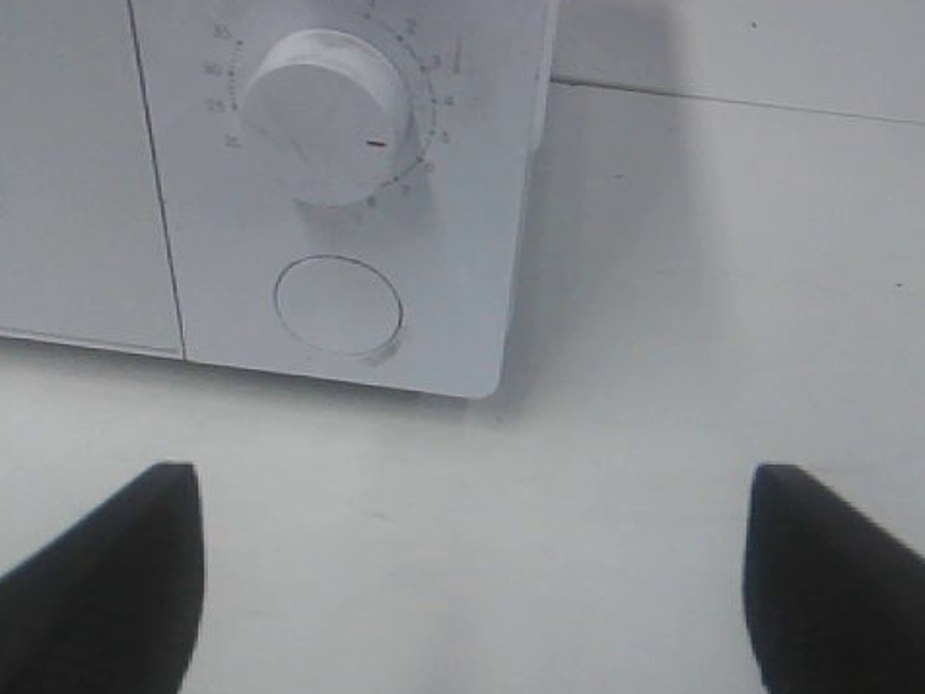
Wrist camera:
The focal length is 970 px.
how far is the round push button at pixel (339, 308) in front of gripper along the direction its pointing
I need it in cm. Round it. It's 15cm.
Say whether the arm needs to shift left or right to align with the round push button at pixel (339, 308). My answer: left.
